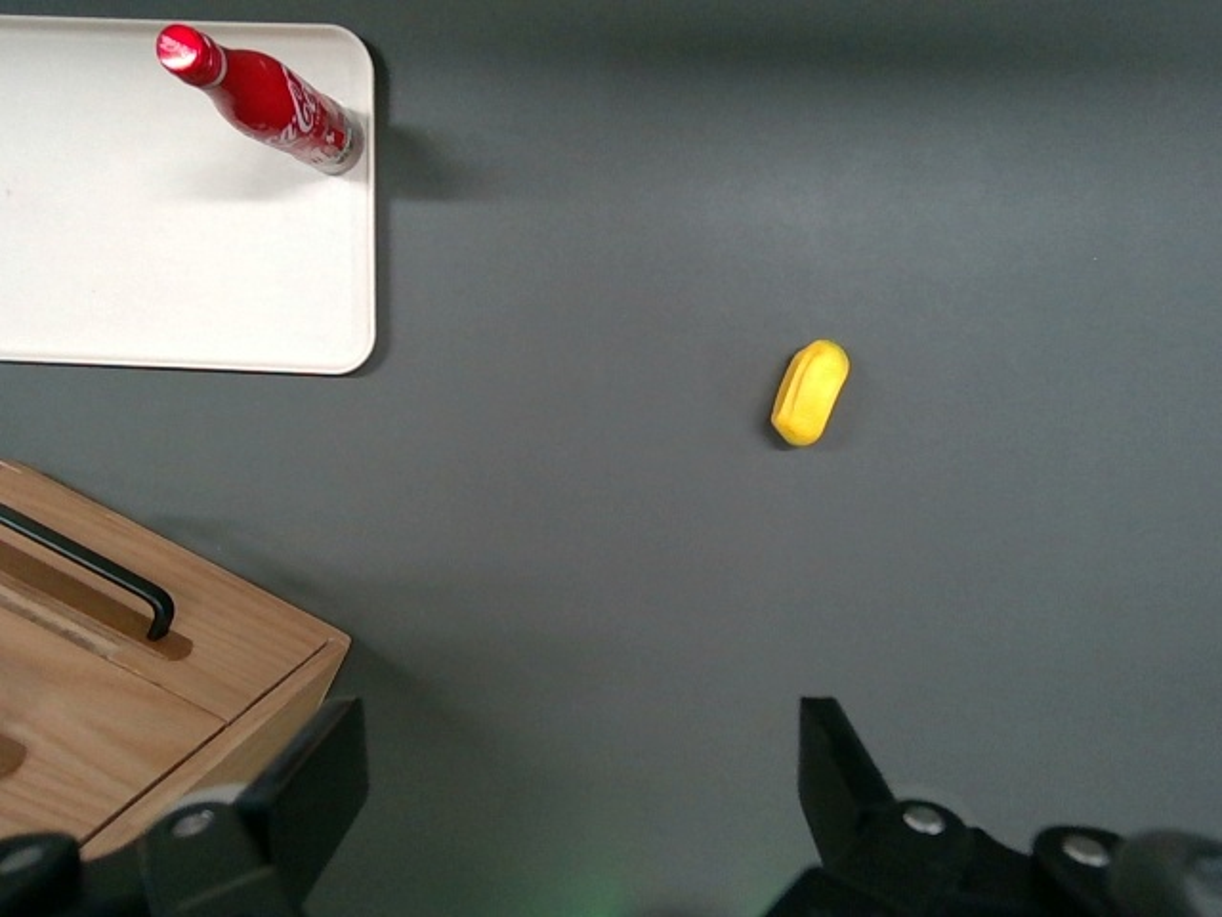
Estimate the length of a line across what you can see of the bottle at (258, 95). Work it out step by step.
Actual size ≈ 5.1 cm
Edges: (234, 128), (282, 64)
Size in the image = √((282 - 234)² + (128 - 64)²) = 80 px
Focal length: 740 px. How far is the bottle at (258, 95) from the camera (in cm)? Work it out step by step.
Distance = focal length × actual size / size in the image = 740 × 5.1 / 80 = 47.2 cm
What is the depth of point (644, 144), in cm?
57.0
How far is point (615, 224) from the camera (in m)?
0.580
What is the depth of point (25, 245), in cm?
60.0
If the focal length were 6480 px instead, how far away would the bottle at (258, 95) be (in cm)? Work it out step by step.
Distance = focal length × actual size / size in the image = 6480 × 5.1 / 80 = 413.1 cm
